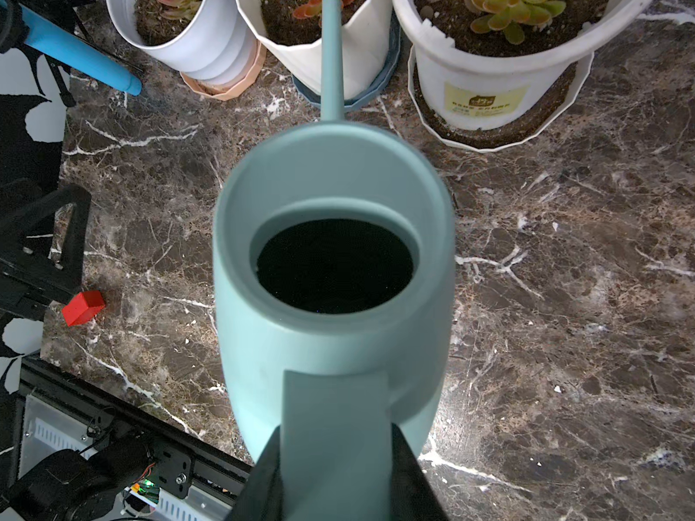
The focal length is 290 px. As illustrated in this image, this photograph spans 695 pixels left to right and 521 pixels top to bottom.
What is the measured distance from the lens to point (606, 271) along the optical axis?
11.86 inches

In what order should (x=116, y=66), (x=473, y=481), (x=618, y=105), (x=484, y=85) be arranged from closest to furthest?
(x=484, y=85) < (x=618, y=105) < (x=473, y=481) < (x=116, y=66)

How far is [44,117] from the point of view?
1.585ft

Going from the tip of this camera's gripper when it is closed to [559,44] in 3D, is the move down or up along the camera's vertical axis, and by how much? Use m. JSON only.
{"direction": "up", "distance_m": 0.202}

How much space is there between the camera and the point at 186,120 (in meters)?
0.421

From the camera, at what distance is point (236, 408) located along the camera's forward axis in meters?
0.098

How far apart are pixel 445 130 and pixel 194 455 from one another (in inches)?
21.08

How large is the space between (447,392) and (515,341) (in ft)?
0.295

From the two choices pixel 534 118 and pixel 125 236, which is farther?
pixel 125 236

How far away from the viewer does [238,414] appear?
3.81 inches

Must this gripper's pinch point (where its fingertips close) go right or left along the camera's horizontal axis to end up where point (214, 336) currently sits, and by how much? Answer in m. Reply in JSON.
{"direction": "left", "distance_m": 0.192}

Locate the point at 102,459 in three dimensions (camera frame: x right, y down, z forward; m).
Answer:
(-0.341, 0.258, 0.380)

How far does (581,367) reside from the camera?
30.7 centimetres

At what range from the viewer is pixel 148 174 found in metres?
0.440

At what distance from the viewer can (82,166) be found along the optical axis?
1.555 feet

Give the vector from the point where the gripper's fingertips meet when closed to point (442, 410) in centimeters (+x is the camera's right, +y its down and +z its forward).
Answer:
(11.3, 10.8, 24.5)

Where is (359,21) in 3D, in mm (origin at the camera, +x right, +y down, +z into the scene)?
(8, -175, 234)

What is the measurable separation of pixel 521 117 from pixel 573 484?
35.7 cm

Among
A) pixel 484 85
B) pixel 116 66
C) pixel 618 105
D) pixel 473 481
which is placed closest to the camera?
pixel 484 85

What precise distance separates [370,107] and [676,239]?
0.324m

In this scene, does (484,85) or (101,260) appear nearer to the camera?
(484,85)

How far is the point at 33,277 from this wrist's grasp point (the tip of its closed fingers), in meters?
0.250

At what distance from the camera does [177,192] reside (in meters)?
0.427

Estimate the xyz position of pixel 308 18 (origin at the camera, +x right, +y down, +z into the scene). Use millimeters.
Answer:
(-38, -213, 279)

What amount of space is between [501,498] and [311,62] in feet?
1.509

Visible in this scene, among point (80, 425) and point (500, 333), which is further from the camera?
point (80, 425)

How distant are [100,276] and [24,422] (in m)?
0.333
